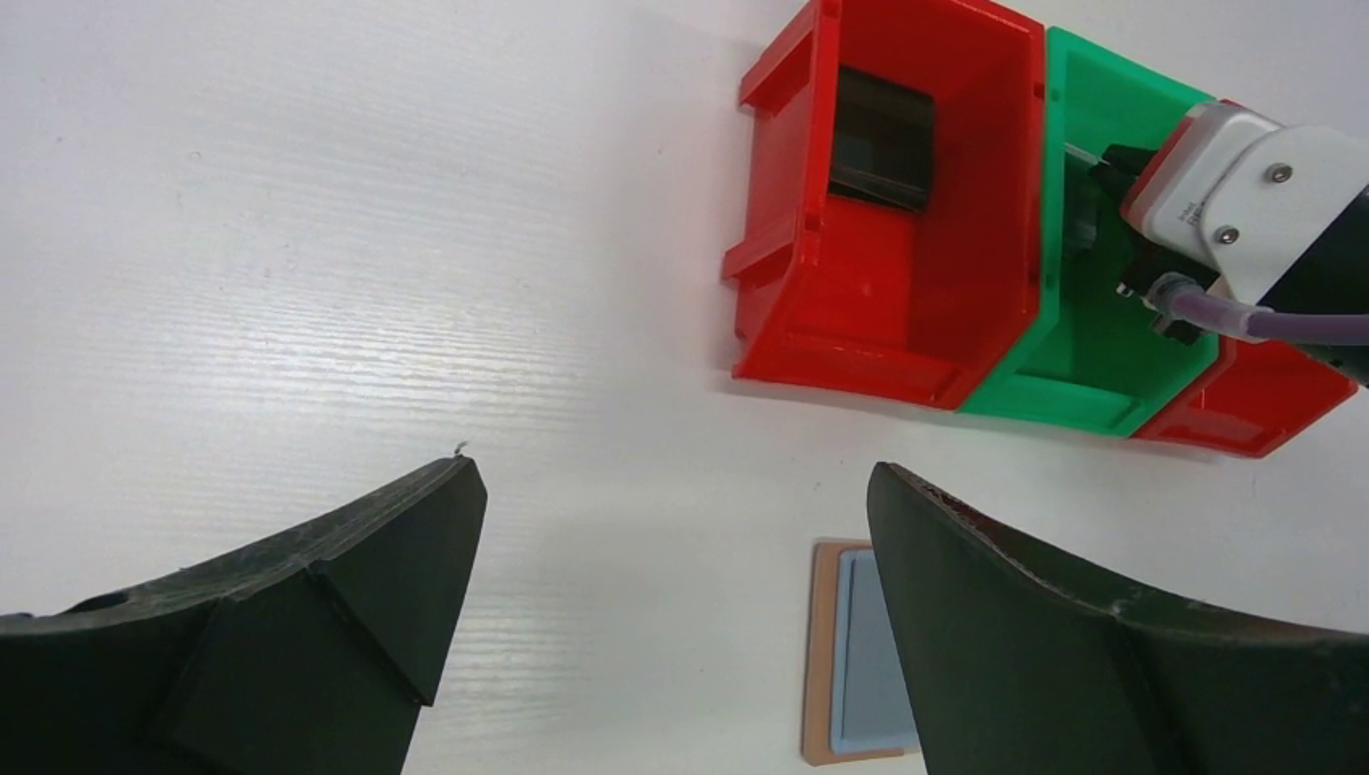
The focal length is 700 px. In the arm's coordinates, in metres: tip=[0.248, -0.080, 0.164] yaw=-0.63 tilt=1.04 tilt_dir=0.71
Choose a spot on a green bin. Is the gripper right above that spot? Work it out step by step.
Green bin: at (1114, 362)
Going straight down, the gripper lands at: (549, 471)
Gap right in the picture ~ 0.310 m
Gap up in the picture ~ 0.062 m
Picture right, in the arm's axes = (cos(yaw), sin(yaw)) = (cos(-0.63), sin(-0.63)) = (0.808, -0.589)
Picture up, in the arm's axes = (-sin(yaw), cos(yaw)) = (0.589, 0.808)
Move = gap right * picture right + gap up * picture up = 0.310 * (0.808, -0.589) + 0.062 * (0.589, 0.808) = (0.287, -0.132) m
New position = tip + move = (0.248, -0.080) + (0.287, -0.132) = (0.535, -0.212) m
Distance to move = sqrt(0.287**2 + (-0.132)**2) = 0.316 m
Lined up (within 0.02 m)? 0.316 >= 0.02, so no
